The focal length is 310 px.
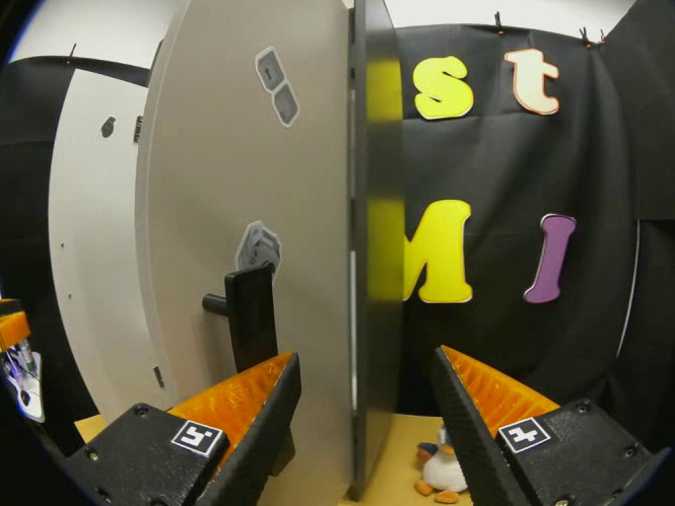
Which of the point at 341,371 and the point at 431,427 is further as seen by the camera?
the point at 431,427

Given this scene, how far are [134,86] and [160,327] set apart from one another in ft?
2.200

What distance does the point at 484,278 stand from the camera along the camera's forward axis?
0.787 meters

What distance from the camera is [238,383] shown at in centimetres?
11.5

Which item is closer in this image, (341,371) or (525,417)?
(525,417)

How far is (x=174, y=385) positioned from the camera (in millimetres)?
122

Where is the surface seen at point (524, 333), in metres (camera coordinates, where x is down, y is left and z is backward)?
(0.280, -0.561, -0.772)

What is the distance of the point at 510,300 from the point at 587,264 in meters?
0.287

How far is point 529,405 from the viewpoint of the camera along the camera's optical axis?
81 millimetres

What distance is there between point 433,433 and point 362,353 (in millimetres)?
519

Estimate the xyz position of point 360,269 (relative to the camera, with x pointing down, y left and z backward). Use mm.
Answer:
(20, -25, -338)

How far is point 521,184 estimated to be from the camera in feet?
2.345

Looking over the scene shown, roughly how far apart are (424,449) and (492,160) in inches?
32.72

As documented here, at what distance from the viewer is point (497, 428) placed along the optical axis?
7.4 cm

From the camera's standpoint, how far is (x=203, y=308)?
0.148 m

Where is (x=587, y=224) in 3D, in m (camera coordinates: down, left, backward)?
(-0.093, -0.726, -0.661)

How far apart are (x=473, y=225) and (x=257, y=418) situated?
2.642 feet

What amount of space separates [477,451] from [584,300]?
0.943m

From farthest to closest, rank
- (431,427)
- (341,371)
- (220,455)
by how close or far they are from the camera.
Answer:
1. (431,427)
2. (341,371)
3. (220,455)

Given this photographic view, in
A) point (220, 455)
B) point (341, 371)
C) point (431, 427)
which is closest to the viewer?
point (220, 455)

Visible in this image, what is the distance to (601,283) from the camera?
2.160ft

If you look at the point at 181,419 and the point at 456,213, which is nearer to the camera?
the point at 181,419

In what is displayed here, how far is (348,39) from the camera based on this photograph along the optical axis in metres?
0.294
